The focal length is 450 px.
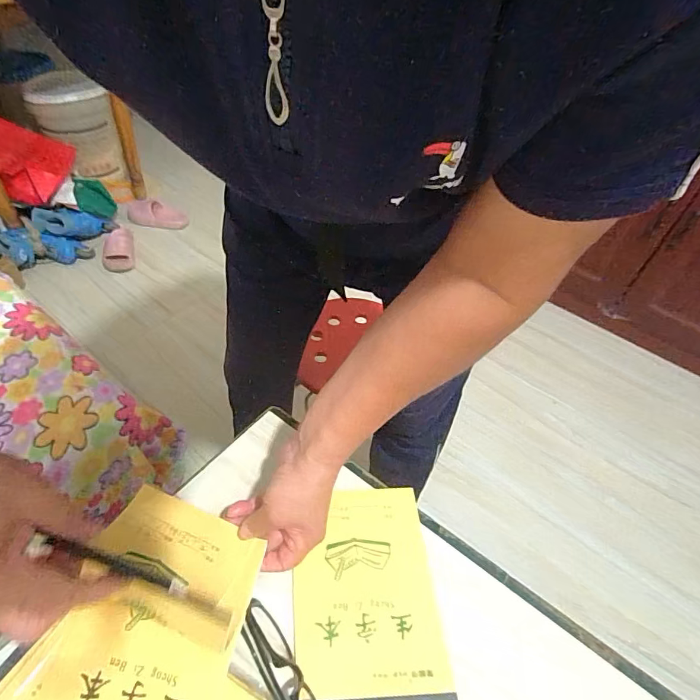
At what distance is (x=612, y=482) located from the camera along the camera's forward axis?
3.972 ft

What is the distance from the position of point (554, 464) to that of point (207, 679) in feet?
3.775

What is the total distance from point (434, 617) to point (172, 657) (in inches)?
8.73

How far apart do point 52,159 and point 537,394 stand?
1.857 m

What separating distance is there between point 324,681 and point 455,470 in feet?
2.847

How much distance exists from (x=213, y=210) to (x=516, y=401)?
4.283 feet

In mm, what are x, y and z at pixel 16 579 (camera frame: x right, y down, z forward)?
(-179, 124, 222)

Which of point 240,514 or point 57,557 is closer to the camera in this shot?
point 57,557

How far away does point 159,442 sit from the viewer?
806 millimetres

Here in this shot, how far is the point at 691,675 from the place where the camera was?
34.66 inches

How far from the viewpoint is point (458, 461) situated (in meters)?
1.204

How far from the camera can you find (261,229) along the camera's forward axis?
0.555 meters

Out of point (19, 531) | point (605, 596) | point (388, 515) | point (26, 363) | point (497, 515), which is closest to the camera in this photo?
point (19, 531)

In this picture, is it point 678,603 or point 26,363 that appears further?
point 678,603

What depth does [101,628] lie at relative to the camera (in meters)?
0.331

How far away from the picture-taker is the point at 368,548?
42.7cm

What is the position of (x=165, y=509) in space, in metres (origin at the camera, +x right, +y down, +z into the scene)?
(-0.180, 0.155, 0.415)

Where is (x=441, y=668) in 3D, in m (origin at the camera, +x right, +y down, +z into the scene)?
(0.075, 0.264, 0.366)

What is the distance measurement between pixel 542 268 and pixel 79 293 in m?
1.590

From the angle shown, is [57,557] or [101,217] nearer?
[57,557]

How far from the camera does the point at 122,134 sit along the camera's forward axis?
1758 millimetres

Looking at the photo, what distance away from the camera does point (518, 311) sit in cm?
28.4

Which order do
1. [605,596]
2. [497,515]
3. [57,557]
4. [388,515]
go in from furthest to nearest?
[497,515] > [605,596] > [388,515] > [57,557]
